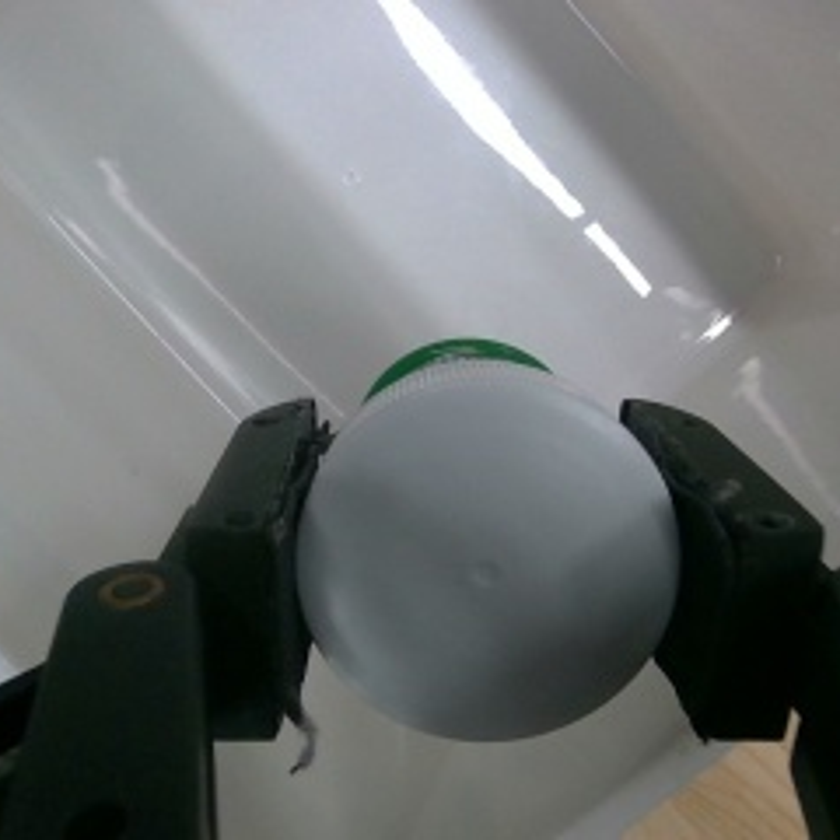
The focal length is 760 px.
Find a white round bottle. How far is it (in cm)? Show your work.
Position in the image: (484, 526)
Endpoints: (308, 496), (672, 610)
Span in the image = √((672 - 308)² + (610 - 496)²) = 381 px
Physical span ≈ 4.1 cm
Distance from the camera = focal length × physical span / span in the image = 760 × 4.1 / 381 = 8.2 cm
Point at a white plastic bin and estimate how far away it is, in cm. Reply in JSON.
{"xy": [103, 194], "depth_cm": 22.3}
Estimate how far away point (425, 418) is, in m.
0.080
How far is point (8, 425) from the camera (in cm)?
15.2
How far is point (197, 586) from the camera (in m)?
0.070
